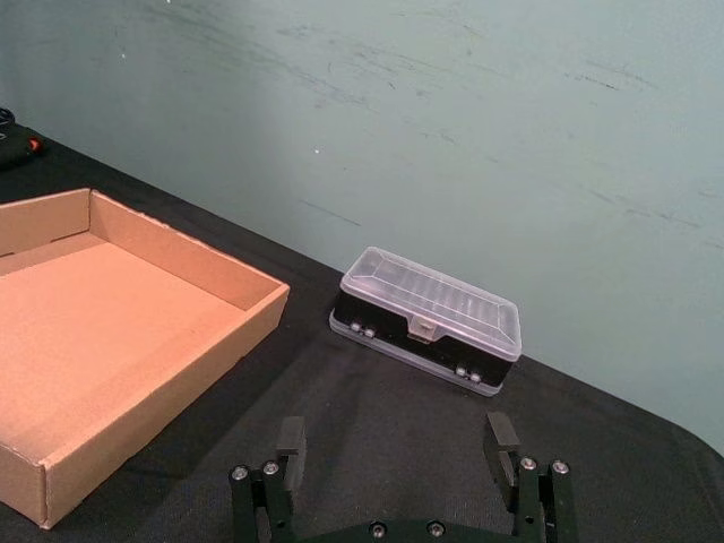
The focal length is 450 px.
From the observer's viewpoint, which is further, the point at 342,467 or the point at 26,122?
the point at 26,122

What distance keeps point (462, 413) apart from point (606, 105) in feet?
1.501

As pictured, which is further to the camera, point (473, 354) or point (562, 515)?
point (473, 354)

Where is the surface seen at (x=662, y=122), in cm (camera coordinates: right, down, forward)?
(37.6, -18.7, 55.0)

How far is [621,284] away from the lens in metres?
0.629

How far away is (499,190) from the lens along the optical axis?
0.645m

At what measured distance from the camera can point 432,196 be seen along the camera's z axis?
682 mm

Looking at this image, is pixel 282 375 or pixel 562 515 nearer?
pixel 562 515

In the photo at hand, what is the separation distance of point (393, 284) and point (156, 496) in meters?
0.226

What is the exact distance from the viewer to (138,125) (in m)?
0.826

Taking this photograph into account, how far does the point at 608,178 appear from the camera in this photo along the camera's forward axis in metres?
0.591

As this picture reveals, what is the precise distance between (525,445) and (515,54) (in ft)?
1.605

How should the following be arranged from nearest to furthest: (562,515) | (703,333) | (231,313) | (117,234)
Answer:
(562,515) < (231,313) < (117,234) < (703,333)

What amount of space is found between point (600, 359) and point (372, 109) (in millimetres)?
514

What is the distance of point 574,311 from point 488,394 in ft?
1.220

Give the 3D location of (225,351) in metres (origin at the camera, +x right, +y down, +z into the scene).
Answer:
(-0.085, 0.050, 0.280)

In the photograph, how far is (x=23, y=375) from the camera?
24.6cm

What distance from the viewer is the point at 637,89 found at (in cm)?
54.8

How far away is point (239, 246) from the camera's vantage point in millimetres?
456

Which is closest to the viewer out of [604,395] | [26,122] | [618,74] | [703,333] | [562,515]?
[562,515]

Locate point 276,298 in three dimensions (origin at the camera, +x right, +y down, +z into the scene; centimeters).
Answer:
(-6.1, 1.9, 32.3)

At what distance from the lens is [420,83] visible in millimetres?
633

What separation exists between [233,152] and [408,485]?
66.2 cm
